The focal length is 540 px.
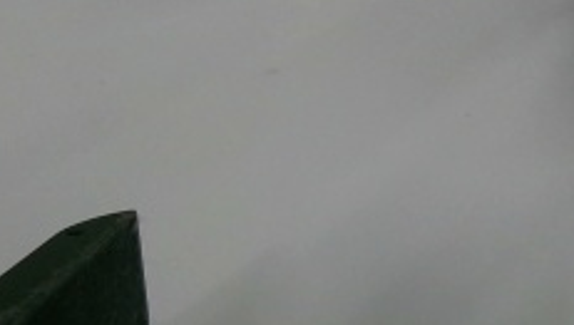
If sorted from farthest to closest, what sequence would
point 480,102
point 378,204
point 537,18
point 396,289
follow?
1. point 537,18
2. point 480,102
3. point 378,204
4. point 396,289

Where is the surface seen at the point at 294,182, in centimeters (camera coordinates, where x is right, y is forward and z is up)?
(0.3, 18.9, -0.7)

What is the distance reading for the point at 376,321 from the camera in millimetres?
151

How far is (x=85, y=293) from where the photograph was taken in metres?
0.078

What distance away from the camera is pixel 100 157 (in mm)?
211

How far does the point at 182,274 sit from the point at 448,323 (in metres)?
0.083

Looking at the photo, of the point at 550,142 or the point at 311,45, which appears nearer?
the point at 550,142

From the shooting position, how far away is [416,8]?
24.6 cm

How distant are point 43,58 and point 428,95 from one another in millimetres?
171

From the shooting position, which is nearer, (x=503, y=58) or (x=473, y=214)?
(x=473, y=214)

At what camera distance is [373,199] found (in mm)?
179

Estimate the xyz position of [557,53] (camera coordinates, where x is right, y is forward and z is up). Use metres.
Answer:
(0.111, 0.214, 0.045)

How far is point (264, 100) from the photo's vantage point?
21.8 centimetres

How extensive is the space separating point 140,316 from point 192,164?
11.1 centimetres

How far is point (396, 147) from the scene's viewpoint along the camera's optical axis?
193 mm

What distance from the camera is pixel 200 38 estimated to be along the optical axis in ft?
0.824

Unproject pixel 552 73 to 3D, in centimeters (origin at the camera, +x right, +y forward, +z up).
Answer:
(10.6, 20.7, 3.6)

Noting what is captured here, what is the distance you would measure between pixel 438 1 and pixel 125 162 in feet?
0.507

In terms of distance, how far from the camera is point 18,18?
0.280m

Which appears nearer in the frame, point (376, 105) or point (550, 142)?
point (550, 142)

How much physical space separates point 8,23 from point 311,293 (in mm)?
213

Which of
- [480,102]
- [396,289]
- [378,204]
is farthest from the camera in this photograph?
[480,102]

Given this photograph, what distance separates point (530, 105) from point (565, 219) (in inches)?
2.08
